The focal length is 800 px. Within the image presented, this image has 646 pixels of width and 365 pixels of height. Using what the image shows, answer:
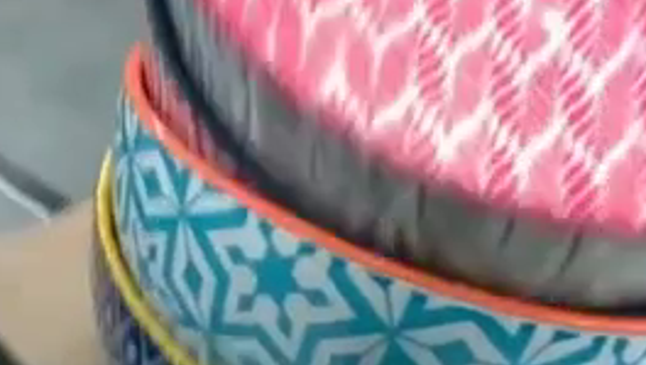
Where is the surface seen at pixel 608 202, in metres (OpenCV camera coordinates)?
(0.037, 0.003, 0.104)

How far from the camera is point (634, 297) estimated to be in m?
0.110

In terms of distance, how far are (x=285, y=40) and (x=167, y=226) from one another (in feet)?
0.111

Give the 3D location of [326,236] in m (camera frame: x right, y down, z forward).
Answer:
(0.000, 0.007, 0.106)

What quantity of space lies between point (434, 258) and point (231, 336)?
0.115 feet

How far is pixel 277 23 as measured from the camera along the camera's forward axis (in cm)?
10.5

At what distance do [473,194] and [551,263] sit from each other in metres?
0.015

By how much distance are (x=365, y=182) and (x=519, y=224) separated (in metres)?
0.020

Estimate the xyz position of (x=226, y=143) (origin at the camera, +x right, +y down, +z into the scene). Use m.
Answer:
(-0.013, -0.005, 0.111)

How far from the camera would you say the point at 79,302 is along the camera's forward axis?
215 mm

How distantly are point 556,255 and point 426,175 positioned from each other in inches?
0.81

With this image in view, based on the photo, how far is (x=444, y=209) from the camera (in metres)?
0.102

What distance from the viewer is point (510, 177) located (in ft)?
0.337

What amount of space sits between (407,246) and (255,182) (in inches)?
0.89

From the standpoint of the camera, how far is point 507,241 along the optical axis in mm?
103

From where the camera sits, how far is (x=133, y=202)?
0.415ft

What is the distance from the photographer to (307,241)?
0.345 feet

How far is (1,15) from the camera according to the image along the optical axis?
2.120m
